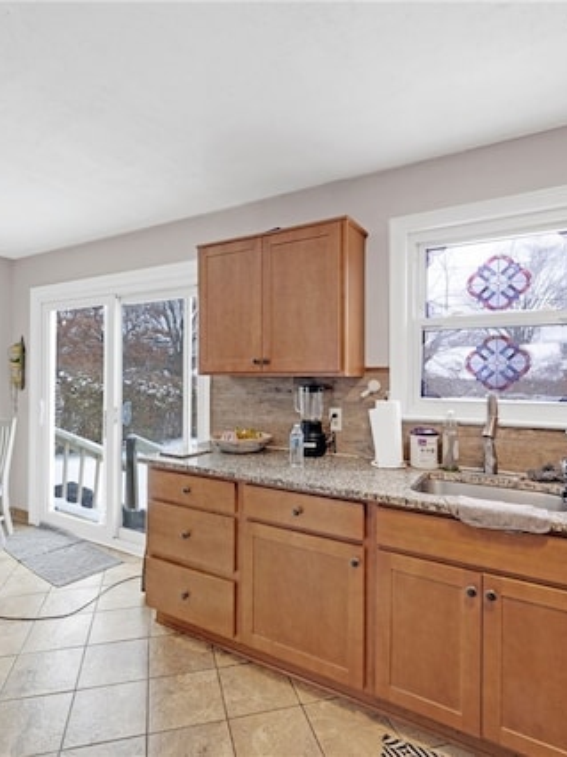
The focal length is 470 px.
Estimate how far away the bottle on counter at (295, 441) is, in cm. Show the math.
Opposite edges: (296, 422), (296, 466)
Actual span ≈ 22.3 cm
Apparent span = 466 − 422 = 44 px
Depth = focal length × actual span / apparent span = 470 × 22.3 / 44 = 238.2 cm
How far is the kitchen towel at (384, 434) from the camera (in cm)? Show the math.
Opposite edges: (384, 399), (389, 468)
Actual span ≈ 33.7 cm
Apparent span = √((389 − 384)² + (468 − 399)²) = 69 px
Depth = focal length × actual span / apparent span = 470 × 33.7 / 69 = 229.6 cm
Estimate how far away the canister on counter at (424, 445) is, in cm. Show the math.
Opposite edges: (424, 427), (424, 469)
Actual span ≈ 20.5 cm
Apparent span = 469 − 427 = 42 px
Depth = focal length × actual span / apparent span = 470 × 20.5 / 42 = 229.4 cm
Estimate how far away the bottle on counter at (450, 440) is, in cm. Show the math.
Opposite edges: (451, 410), (450, 471)
Actual span ≈ 28.7 cm
Apparent span = √((451 − 450)² + (471 − 410)²) = 61 px
Depth = focal length × actual span / apparent span = 470 × 28.7 / 61 = 221.1 cm
